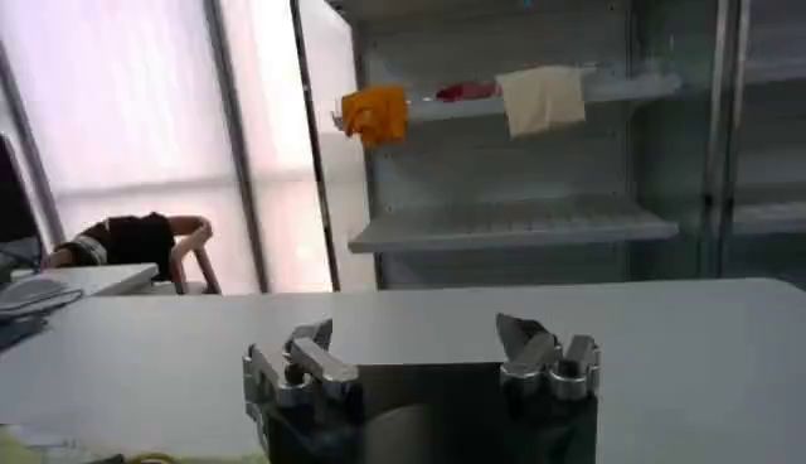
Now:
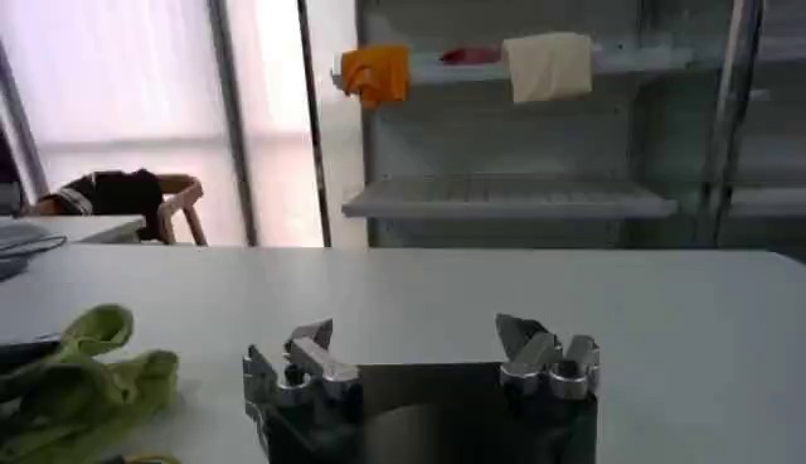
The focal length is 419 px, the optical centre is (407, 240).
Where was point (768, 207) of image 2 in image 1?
[771, 224]
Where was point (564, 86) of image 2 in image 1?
[558, 117]
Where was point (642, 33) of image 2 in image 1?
[632, 63]
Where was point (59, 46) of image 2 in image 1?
[75, 100]
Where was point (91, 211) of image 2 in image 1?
[105, 257]
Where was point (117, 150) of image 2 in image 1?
[131, 195]
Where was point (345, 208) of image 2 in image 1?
[351, 245]
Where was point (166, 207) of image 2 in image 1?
[178, 249]
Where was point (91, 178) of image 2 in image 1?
[105, 224]
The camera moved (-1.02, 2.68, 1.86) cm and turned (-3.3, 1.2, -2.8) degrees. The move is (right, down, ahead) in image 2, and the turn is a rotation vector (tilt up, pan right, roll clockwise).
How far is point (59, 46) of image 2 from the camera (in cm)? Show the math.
Match in image 1: (75, 100)
Lens distortion: small
With the camera's turn undone = (75, 100) rotated by (3.3, -1.2, 2.8) degrees = (61, 53)
Parallax in y = 53 − 46 = 7 px, too small to triangulate
Estimated depth ≈ 194.0 cm
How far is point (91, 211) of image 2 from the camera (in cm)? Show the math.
Match in image 1: (105, 257)
Lens distortion: small
With the camera's turn undone = (105, 257) rotated by (3.3, -1.2, 2.8) degrees = (91, 218)
Parallax in y = 218 − 211 = 7 px, too small to triangulate
Estimated depth ≈ 165.4 cm
